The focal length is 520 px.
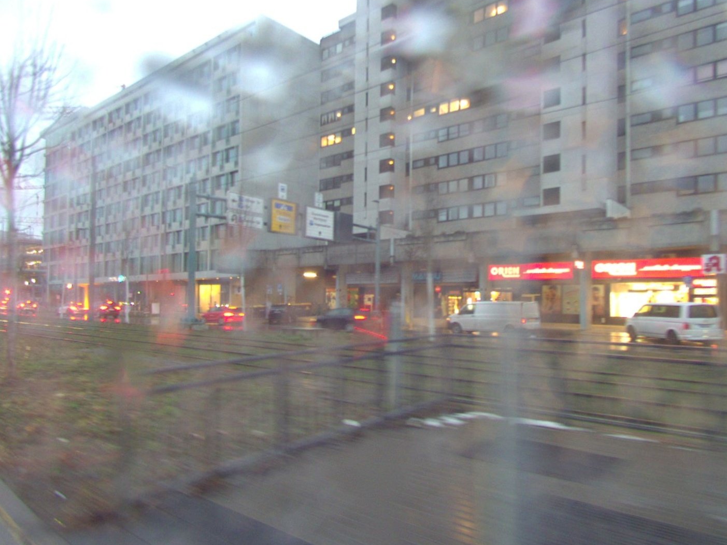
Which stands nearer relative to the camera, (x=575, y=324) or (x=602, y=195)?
(x=575, y=324)

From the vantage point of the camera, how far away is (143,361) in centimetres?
1183

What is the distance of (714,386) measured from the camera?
941 centimetres

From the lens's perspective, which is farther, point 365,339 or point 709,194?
point 709,194

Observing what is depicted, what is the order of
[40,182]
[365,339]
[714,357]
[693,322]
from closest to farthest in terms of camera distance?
[40,182]
[714,357]
[365,339]
[693,322]

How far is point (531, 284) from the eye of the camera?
1624 inches

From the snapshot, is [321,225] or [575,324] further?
[575,324]

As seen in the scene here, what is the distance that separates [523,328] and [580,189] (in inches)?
782

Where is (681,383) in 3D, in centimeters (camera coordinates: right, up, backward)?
(595, -201, -970)

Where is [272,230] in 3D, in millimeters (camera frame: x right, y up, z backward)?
(-5150, 2286, -29259)

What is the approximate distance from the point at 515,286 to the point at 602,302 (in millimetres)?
6801

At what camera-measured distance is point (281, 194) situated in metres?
30.0

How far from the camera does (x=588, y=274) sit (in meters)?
33.6

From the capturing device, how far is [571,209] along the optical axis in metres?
38.9

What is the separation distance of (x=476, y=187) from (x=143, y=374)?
46.3m

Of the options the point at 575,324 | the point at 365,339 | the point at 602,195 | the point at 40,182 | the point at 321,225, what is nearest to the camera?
the point at 40,182

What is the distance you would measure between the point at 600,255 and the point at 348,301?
84.3 ft

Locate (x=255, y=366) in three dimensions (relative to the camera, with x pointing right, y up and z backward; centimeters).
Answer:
(-242, -205, -1153)

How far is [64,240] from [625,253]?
38953 millimetres

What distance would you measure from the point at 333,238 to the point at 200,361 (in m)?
21.2

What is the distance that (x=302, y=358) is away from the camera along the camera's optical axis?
13.2m

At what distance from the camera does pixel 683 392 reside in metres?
8.64

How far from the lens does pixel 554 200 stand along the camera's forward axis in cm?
4417
